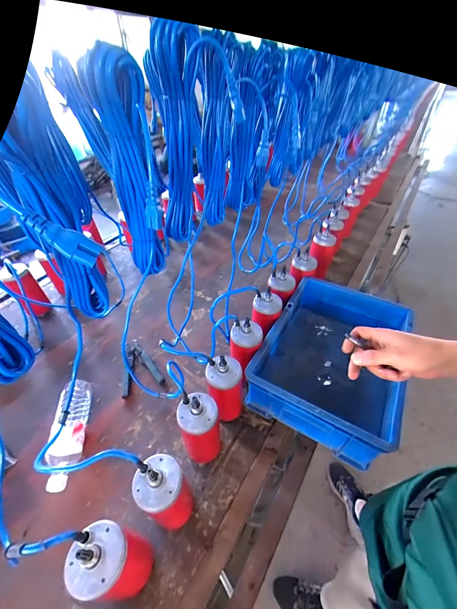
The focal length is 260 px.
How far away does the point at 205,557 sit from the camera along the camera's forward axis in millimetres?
459

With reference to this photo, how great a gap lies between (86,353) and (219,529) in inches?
21.84

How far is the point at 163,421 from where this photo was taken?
0.641 meters

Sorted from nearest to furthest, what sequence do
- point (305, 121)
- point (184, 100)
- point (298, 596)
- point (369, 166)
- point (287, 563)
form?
point (184, 100) → point (305, 121) → point (298, 596) → point (287, 563) → point (369, 166)

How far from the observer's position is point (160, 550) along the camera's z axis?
470 mm

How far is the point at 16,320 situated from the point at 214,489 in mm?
824

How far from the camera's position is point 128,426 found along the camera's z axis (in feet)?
2.060

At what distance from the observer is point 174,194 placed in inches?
20.74

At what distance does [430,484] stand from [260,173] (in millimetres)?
730

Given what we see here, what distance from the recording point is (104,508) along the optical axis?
51.3 centimetres

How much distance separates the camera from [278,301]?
0.681 m

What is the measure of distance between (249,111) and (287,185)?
1.117 meters

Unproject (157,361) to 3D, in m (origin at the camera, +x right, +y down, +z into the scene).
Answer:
(-0.200, 0.162, 0.737)

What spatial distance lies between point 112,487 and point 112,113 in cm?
66.5

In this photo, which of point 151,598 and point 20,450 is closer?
point 151,598

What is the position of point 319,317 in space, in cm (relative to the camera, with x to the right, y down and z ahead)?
(28.5, 4.1, 81.7)

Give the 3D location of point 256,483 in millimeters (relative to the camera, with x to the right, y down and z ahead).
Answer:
(56, 363, 532)

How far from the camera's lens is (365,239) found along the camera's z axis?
1191 mm

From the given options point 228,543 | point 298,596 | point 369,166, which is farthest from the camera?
point 369,166

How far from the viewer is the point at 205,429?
1.507ft

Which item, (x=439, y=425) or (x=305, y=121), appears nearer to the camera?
(x=305, y=121)

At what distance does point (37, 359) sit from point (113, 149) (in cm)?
64.4

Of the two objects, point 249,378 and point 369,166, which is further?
point 369,166
